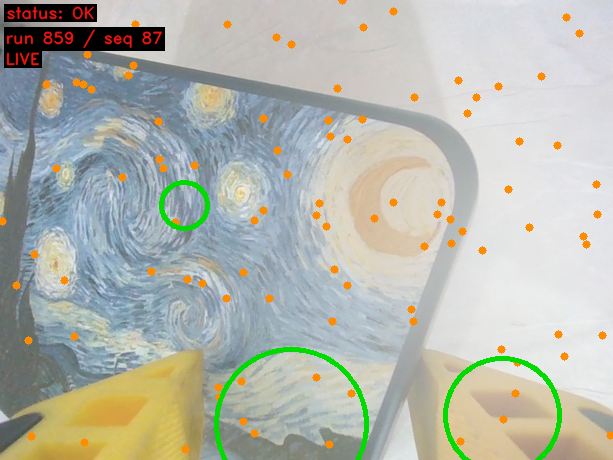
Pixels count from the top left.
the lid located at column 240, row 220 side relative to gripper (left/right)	Left.
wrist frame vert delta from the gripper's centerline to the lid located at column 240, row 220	Up by 3cm.
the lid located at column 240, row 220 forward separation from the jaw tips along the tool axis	2cm.
